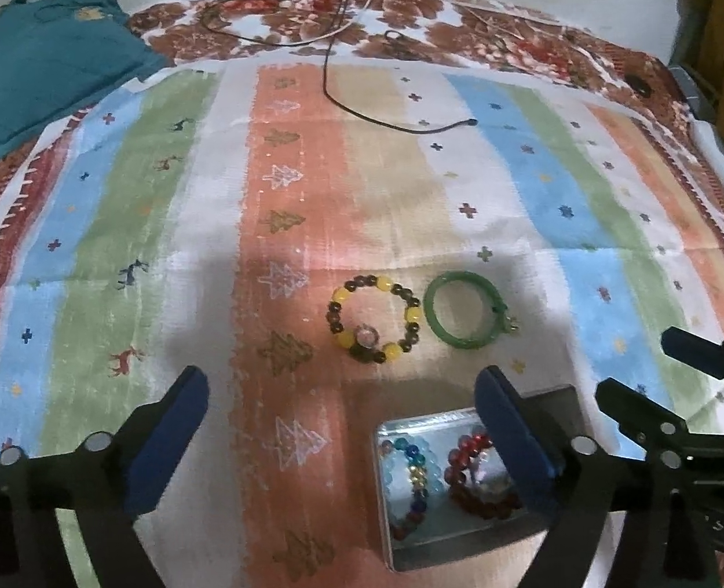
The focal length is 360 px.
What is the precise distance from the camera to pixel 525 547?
0.20 metres

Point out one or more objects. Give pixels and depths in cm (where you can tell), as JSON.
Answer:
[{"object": "black cable", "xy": [413, 131]}, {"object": "open metal tin", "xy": [451, 548], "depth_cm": 17.6}, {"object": "teal garment", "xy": [57, 61]}, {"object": "blue multicoloured bracelet", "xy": [408, 478]}, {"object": "yellow-and-brown bead bracelet", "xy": [374, 319]}, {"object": "red bead bracelet", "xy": [469, 481]}]

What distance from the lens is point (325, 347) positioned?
27.2cm

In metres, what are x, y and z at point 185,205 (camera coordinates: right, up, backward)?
(-0.179, 0.089, -0.322)

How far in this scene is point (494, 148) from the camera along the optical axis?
1.405ft

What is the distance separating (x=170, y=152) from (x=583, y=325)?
50.0 cm

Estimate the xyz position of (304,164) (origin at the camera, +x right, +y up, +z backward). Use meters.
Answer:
(-0.062, 0.143, -0.372)

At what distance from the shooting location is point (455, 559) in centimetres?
14.8

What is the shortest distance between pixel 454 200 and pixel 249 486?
0.33 metres

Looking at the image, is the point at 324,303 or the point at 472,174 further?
the point at 472,174

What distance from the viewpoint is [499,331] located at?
0.30 metres

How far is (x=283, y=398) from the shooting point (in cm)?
24.3

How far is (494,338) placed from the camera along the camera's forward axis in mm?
294

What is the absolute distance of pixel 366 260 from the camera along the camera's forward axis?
318 millimetres

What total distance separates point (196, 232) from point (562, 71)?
859 mm

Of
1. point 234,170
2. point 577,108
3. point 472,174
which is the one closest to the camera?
point 234,170

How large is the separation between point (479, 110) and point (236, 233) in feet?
1.34

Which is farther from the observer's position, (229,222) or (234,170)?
(234,170)
